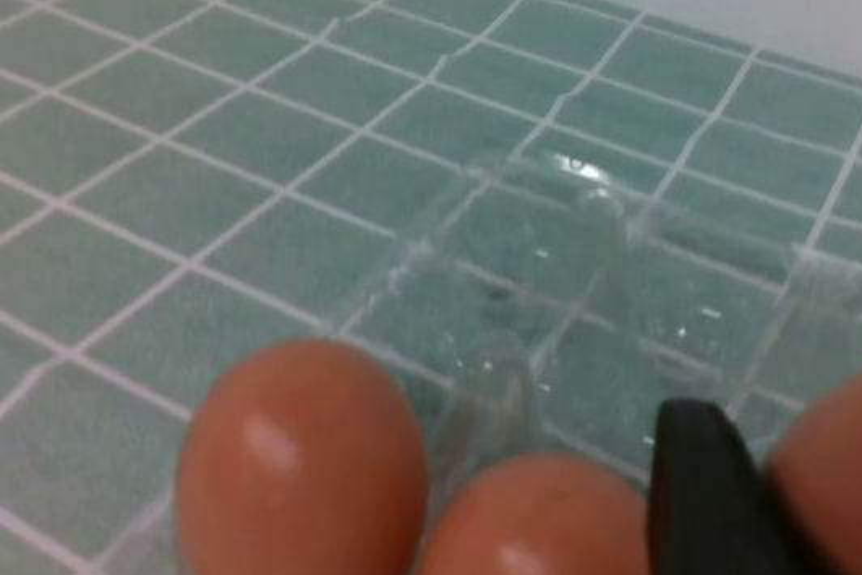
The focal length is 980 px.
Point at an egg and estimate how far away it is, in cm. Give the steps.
Position in the image: (300, 472)
Opposite edges: (180, 460), (425, 460)
Span in pixels = 425 - 180 = 245 px
True span ≈ 4.1 cm
Distance from the camera = focal length × true span / span in pixels = 980 × 4.1 / 245 = 16.4 cm
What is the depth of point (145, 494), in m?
0.220
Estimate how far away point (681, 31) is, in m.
0.415
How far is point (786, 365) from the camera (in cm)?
26.9
